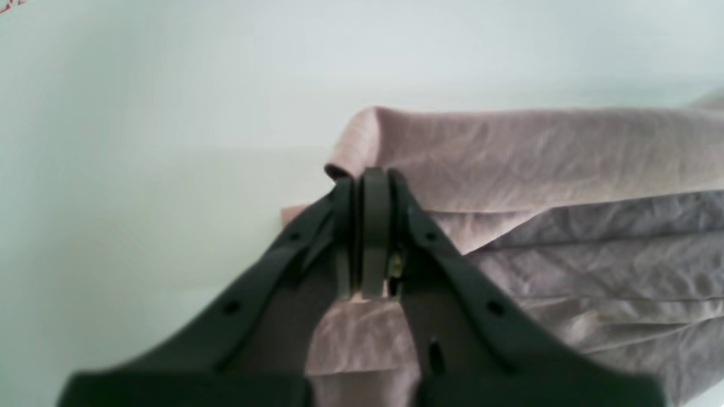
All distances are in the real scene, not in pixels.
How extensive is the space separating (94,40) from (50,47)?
28 millimetres

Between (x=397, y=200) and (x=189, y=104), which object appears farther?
(x=189, y=104)

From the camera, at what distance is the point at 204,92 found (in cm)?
18.2

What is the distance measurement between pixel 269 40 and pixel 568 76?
0.594ft

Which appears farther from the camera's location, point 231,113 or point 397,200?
point 231,113

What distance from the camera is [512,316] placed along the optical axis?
6.1 cm

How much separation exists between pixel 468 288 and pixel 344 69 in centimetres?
15.5

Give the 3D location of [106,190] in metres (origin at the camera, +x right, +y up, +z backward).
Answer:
(-0.159, 0.010, -0.185)

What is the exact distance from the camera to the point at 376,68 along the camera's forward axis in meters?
0.181

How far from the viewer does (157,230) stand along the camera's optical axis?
0.183m

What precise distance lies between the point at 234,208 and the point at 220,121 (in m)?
0.053

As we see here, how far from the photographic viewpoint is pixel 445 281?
0.071 m

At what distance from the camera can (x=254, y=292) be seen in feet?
0.214

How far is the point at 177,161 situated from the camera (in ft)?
0.600

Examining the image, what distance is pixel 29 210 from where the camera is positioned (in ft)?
0.611

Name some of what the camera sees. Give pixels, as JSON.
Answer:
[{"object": "t-shirt", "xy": [509, 164]}]

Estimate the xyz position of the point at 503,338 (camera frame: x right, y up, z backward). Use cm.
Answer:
(2.5, -2.4, -5.6)
